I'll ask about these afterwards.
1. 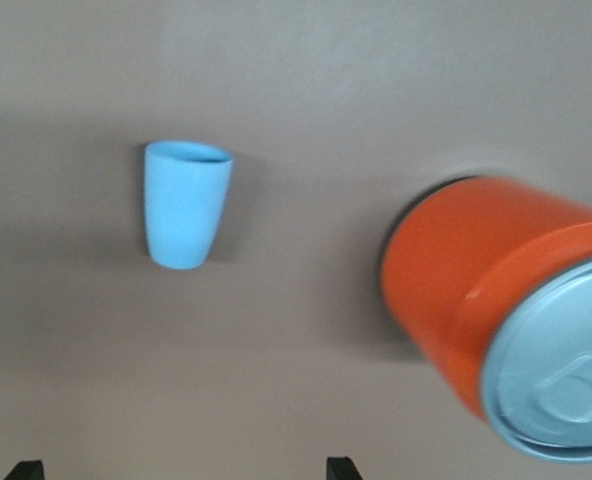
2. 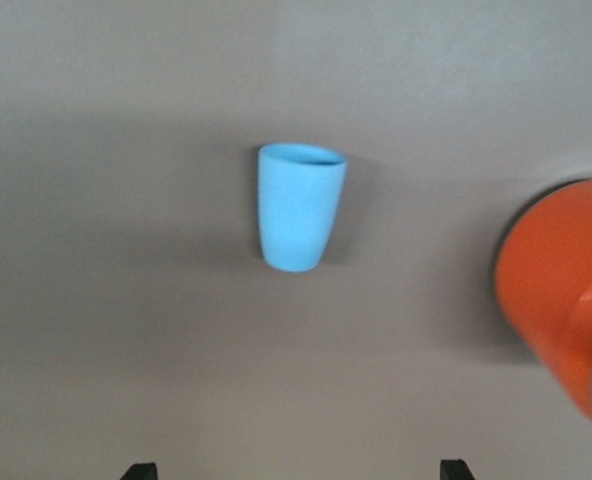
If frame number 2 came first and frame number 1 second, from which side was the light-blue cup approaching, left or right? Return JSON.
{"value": "right"}
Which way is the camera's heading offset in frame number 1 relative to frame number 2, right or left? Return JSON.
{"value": "right"}
